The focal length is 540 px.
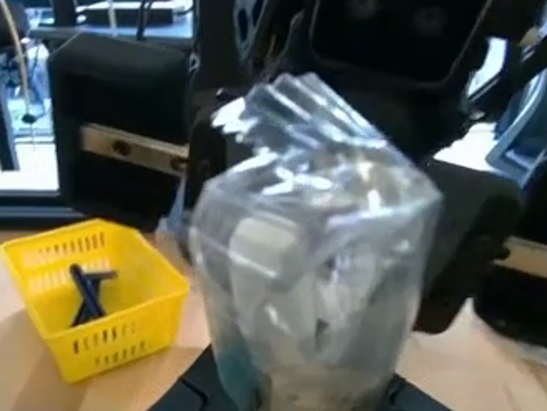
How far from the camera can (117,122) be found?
16.7 cm

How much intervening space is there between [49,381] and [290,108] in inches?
14.22

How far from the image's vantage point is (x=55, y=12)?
1048 millimetres

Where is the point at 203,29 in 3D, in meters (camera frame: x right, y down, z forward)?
(-0.064, -0.157, 0.490)

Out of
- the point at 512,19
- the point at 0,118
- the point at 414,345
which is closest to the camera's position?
the point at 512,19

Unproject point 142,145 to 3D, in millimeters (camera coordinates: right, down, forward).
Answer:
(-42, -19, 169)

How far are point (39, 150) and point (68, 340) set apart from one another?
6.989 ft

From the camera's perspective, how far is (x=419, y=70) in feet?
0.54

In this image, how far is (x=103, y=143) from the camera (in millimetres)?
170

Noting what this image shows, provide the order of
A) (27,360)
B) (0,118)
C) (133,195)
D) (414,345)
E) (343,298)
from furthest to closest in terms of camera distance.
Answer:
(0,118)
(414,345)
(27,360)
(133,195)
(343,298)

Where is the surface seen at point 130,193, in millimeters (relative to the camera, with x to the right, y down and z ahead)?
(-50, -4, 185)

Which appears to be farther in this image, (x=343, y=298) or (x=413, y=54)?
(x=413, y=54)

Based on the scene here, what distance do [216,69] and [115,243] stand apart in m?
0.19

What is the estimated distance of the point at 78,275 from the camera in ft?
1.52

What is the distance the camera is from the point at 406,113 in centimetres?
16.9

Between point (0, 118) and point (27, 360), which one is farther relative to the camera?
point (0, 118)

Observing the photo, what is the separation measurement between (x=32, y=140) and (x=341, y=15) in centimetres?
233.5

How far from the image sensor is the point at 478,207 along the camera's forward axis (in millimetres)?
141

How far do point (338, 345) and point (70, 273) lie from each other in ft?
1.47

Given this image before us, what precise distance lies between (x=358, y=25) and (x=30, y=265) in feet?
1.29

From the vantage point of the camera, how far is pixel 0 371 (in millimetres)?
381

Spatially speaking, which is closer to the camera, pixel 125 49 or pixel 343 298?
pixel 343 298

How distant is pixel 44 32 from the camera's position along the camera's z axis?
100.2cm
